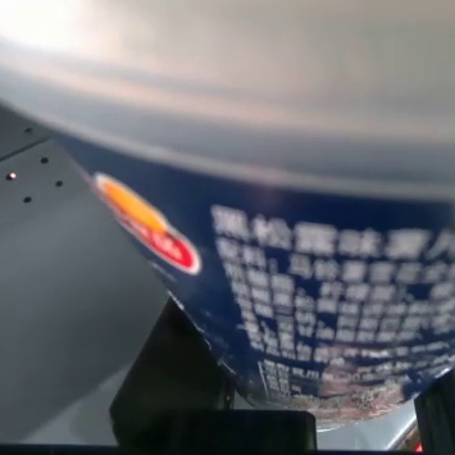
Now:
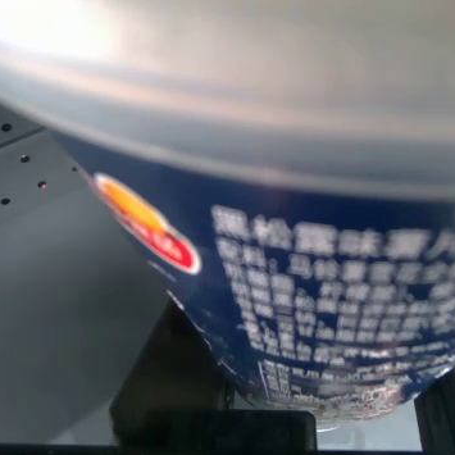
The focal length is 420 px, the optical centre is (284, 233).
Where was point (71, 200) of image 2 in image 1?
[57, 213]
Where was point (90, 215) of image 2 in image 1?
[74, 227]
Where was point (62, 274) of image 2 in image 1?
[46, 283]
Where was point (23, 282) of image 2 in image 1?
[11, 291]
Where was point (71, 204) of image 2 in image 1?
[56, 217]
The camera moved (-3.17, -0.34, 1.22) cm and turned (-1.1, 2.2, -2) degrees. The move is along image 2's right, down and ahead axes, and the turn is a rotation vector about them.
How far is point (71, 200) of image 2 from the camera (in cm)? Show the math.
Same point in image 1: (57, 213)
Lens distortion: small
Without the rotation = (57, 213) rotated by (1.1, -2.2, 2) degrees = (36, 196)
Disparity in x = 36 − 71 = -35 px
Pixels from centre = 36 − 284 = -248 px
Depth = (focal length × move right − pixels from centre × move ahead) / disparity = (420 × (-3.17) − (-248) × 1.22) / (-35) = (-1331.4 − (-302.56)) / (-35) = -1028.84 / (-35) = 29.4 cm
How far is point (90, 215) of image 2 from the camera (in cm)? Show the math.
Same point in image 1: (74, 227)
Lens distortion: small
Without the rotation = (74, 227) rotated by (1.1, -2.2, 2) degrees = (54, 211)
Disparity in x = 54 − 90 = -36 px
Pixels from centre = 54 − 284 = -230 px
Depth = (focal length × move right − pixels from centre × move ahead) / disparity = (420 × (-3.17) − (-230) × 1.22) / (-36) = (-1331.4 − (-280.6)) / (-36) = -1050.8 / (-36) = 29.2 cm
